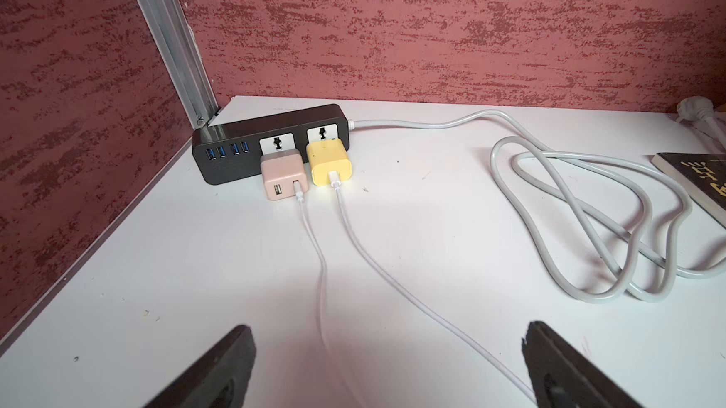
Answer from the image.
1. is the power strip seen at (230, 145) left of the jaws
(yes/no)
yes
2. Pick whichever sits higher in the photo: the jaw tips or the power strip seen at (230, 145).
the power strip seen at (230, 145)
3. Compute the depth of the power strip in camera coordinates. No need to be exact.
281 millimeters
